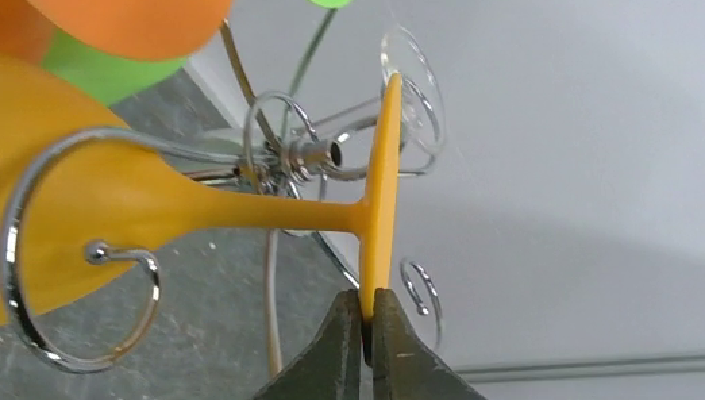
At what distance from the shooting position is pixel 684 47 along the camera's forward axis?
574 millimetres

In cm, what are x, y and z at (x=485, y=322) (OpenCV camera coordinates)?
(23.4, 21.4, 100.4)

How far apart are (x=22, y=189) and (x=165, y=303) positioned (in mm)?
476

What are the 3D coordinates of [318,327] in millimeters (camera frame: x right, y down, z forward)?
(-46, 175, 798)

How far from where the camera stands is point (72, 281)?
13.8 cm

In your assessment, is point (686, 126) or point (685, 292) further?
point (685, 292)

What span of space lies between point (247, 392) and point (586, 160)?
485 mm

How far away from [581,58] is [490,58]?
93mm

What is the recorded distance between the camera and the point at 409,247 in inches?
34.83

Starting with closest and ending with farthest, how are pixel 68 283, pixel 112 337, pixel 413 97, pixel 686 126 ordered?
pixel 68 283 → pixel 413 97 → pixel 112 337 → pixel 686 126

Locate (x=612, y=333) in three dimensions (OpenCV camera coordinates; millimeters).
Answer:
(442, 226, 960)

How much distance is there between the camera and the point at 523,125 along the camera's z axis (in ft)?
2.233

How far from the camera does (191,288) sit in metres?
0.610

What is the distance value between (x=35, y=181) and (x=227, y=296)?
0.545 metres

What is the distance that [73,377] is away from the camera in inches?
18.79

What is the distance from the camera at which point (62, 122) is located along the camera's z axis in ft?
0.458

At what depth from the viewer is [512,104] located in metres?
0.662

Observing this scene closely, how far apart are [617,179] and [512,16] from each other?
266 mm

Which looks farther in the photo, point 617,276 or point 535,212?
point 617,276

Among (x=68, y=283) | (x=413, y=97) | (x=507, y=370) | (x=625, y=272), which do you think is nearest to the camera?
(x=68, y=283)

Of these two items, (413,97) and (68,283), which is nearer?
(68,283)

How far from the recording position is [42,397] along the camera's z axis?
450mm
